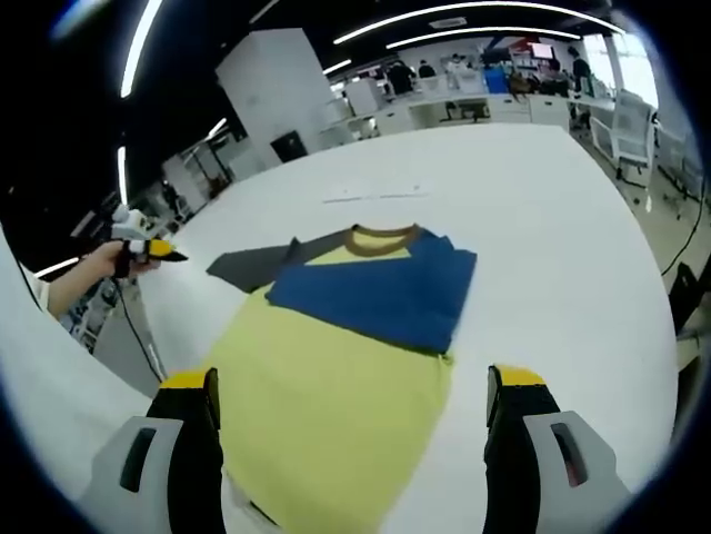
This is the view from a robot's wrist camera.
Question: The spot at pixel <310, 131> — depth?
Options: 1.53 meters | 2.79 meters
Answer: 2.79 meters

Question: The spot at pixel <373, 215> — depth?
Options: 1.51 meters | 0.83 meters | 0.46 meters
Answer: 0.46 meters

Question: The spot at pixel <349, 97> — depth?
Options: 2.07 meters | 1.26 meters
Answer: 2.07 meters

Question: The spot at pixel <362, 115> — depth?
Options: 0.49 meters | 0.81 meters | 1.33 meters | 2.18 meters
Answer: 2.18 meters

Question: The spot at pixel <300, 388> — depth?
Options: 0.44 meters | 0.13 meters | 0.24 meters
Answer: 0.24 meters

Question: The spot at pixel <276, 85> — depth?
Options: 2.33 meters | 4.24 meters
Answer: 2.33 meters

